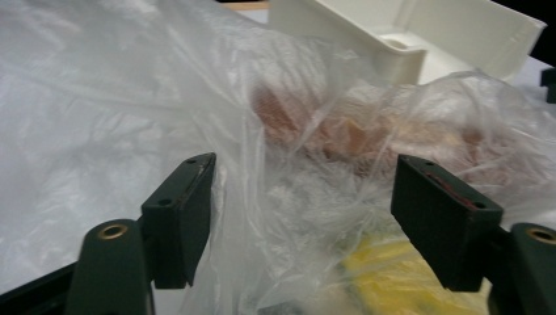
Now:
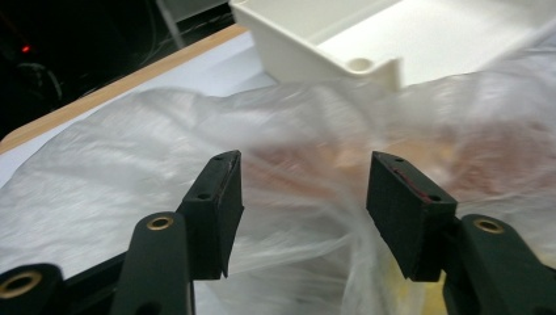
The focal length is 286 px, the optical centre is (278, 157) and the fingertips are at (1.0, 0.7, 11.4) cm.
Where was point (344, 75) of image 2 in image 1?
[383, 49]
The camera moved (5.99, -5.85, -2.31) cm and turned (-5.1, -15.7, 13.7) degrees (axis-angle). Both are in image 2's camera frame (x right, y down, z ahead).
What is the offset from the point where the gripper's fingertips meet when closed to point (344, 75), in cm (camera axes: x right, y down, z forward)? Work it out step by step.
Same point in image 1: (383, 49)
Lens distortion: small
Corrected for the turn = (383, 49) rotated by (5.1, 15.7, -13.7) degrees = (452, -37)
Shift in y = -37 - 75 = -112 px
Pixels from centre = -37 - 157 = -194 px
Depth = (focal length * move down - pixels from centre * move ahead) / shift = (286 * (-5.85) - (-194) * (-2.31)) / (-112) = (-1673.1 - 448.14) / (-112) = -2121.24 / (-112) = 18.9 cm
Right of the camera = (x - centre x) * depth / focal length = (344 - 278) * 18.9 / 286 = 4.4 cm
Down from the camera = (y - centre y) * depth / focal length = (75 - 157) * 18.9 / 286 = -5.4 cm
From the fingertips = (right, down, depth) - fingertips = (4.4, -5.4, 18.9) - (1.0, 0.7, 11.4) = (3.4, -6.1, 7.5) cm
Is that point where the fingertips would close? no
